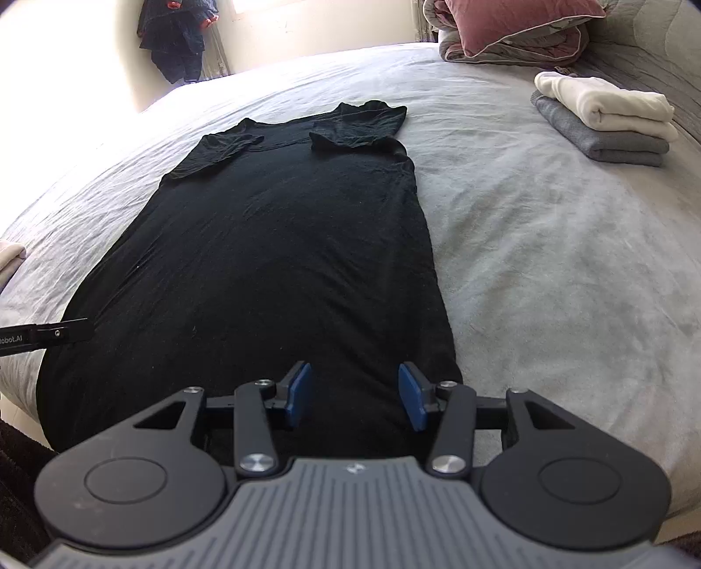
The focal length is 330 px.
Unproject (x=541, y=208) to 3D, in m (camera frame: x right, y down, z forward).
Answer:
(0.163, -0.071, 0.242)

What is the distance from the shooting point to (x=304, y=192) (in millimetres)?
302

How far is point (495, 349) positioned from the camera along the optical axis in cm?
16.3

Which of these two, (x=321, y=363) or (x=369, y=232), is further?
(x=369, y=232)

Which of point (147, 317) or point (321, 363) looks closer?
point (321, 363)

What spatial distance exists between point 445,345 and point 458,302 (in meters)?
0.036

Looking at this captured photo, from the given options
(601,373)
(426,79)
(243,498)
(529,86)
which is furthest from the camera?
(426,79)

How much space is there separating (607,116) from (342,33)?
246.7 cm

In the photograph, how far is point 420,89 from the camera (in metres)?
0.538

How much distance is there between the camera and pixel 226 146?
45.6cm

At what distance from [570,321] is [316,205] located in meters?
0.223

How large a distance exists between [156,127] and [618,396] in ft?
3.999

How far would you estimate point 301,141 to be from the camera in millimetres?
415

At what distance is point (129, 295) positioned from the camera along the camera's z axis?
0.250m

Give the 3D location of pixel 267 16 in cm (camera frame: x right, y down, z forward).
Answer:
(-69.7, -220.6, 185.4)

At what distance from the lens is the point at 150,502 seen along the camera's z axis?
3.9cm

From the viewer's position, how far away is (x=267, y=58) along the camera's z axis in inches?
84.36

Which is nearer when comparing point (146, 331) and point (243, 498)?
point (243, 498)

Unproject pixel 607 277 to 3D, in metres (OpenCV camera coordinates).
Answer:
(0.178, -0.009, 0.177)

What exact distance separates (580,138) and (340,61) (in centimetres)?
100.4

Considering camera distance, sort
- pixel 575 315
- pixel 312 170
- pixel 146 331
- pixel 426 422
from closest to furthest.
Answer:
pixel 426 422
pixel 575 315
pixel 146 331
pixel 312 170

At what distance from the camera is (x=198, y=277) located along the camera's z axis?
24.7 cm

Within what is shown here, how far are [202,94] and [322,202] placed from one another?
1267 mm
